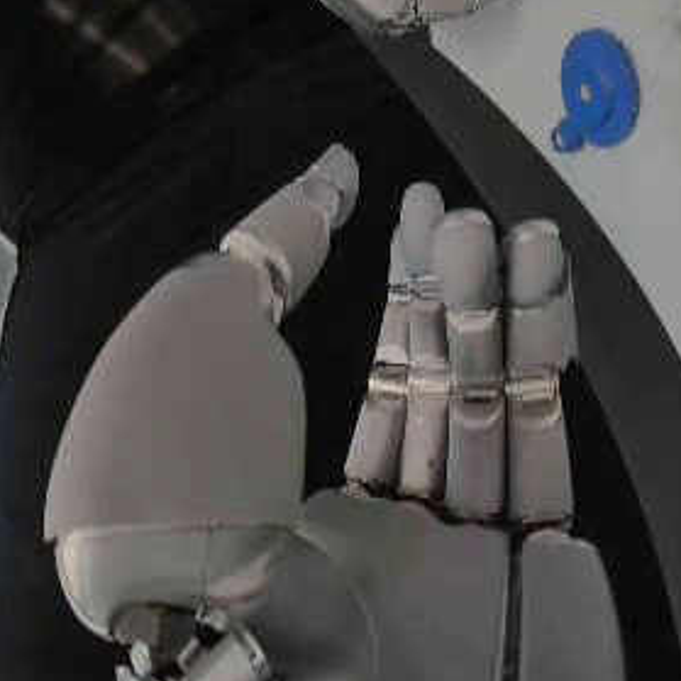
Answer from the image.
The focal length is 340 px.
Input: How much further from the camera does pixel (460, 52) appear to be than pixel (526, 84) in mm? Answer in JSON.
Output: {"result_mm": 72}
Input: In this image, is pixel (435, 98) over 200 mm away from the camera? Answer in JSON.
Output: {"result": true}
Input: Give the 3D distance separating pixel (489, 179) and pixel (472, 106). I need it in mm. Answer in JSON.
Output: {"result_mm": 77}
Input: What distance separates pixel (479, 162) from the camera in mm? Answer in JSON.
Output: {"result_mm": 384}
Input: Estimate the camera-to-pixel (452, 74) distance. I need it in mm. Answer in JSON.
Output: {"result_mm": 353}
